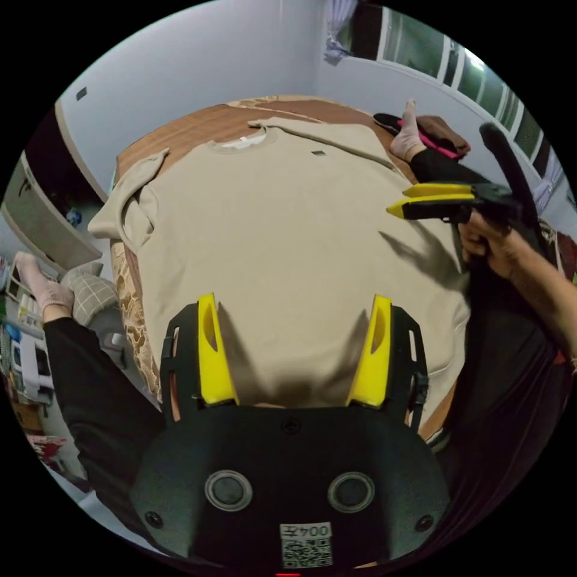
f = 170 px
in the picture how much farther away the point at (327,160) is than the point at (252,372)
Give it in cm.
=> 16.4 cm.
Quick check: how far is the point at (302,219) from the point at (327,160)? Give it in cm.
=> 24.2 cm.
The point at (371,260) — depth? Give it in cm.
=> 24.1 cm.
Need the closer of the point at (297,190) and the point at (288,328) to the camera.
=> The point at (288,328).
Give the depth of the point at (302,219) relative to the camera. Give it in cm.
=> 26.0 cm.
